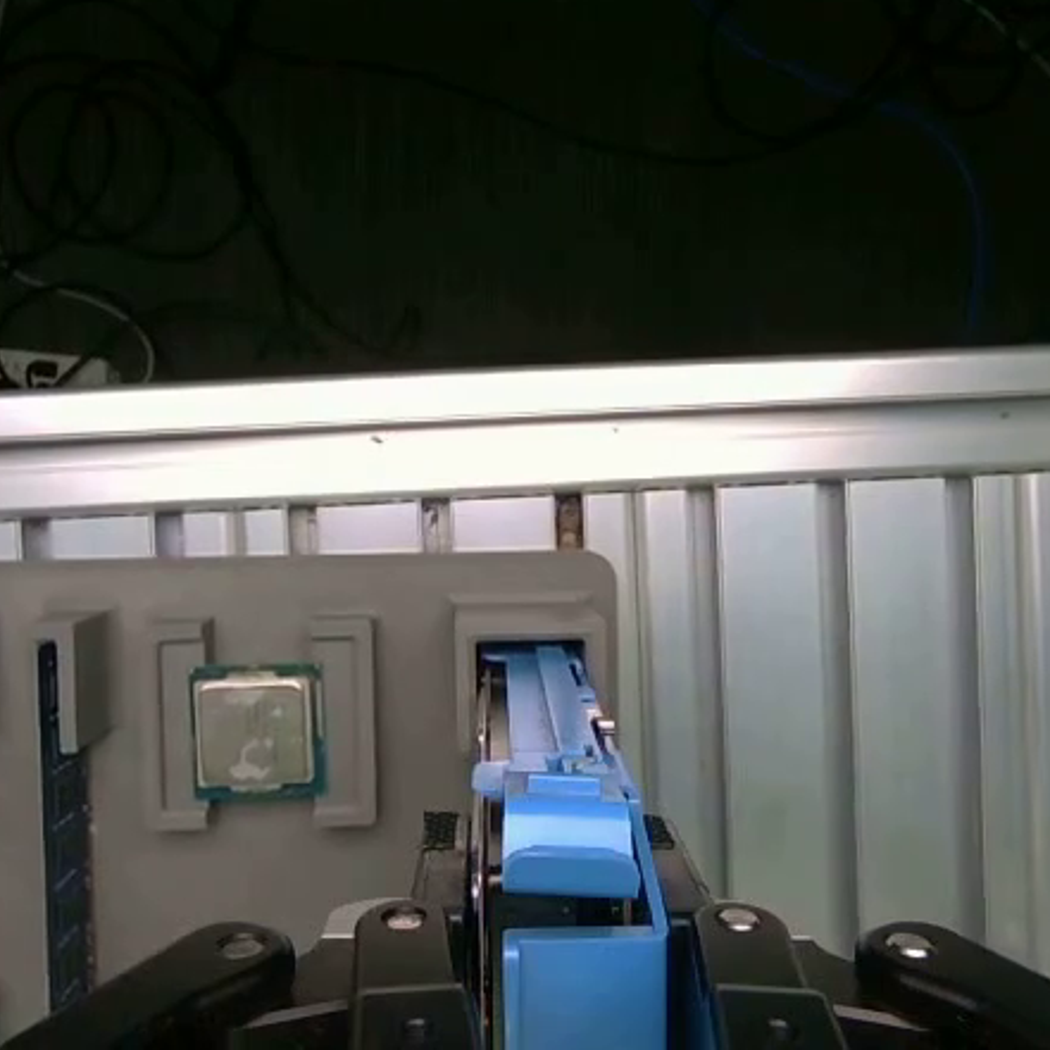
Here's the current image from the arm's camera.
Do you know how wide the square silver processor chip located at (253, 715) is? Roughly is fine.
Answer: around 3 centimeters
